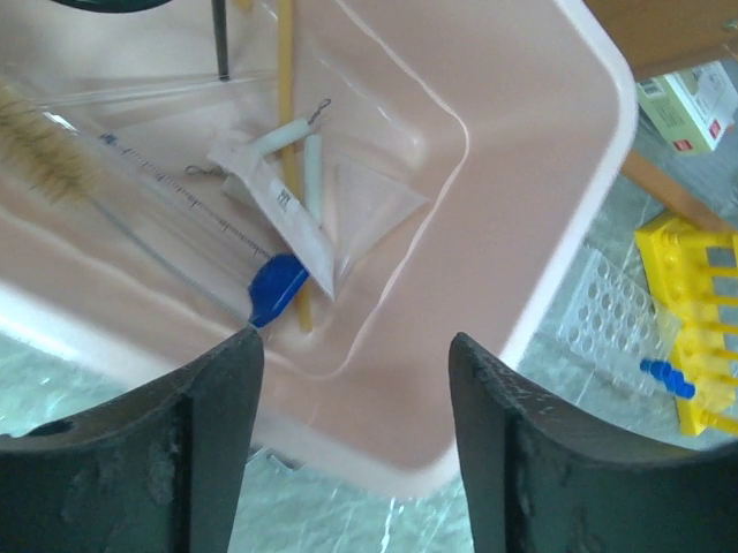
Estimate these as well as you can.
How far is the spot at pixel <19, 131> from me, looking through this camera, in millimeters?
202mm
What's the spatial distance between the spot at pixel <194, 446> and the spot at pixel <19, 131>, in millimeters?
181mm
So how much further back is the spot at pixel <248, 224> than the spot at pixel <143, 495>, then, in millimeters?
221mm
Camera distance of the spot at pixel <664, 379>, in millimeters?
360mm
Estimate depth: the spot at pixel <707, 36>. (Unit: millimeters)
245mm
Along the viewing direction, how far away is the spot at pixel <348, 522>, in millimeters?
347mm
